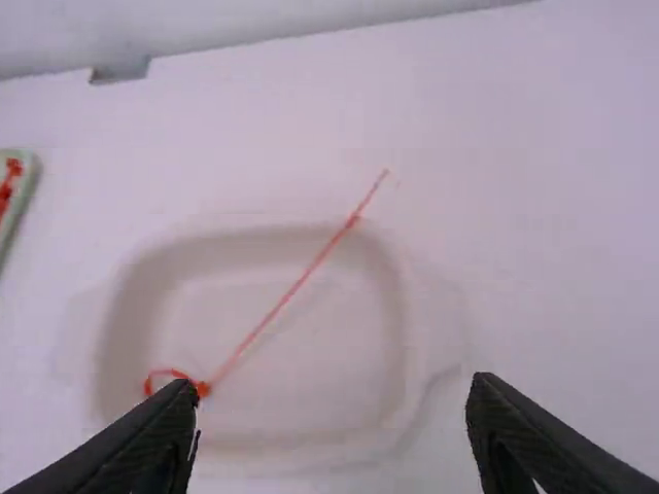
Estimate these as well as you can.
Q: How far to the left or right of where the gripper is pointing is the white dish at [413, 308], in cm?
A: right: 4.5
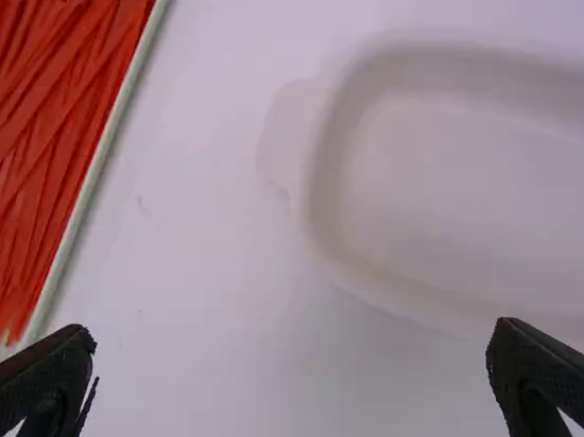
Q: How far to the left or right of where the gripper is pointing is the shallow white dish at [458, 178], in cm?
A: right: 9.4
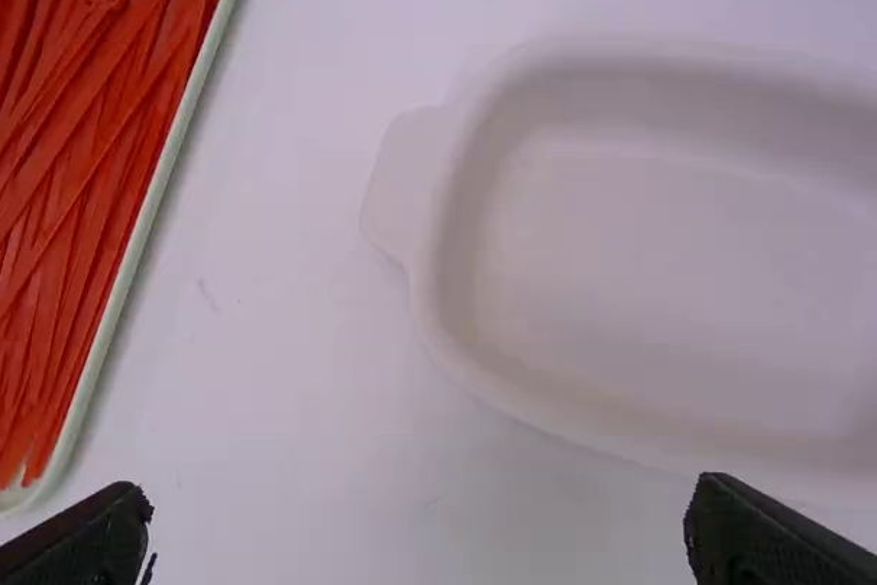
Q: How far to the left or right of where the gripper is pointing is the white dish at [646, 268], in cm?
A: right: 9.2
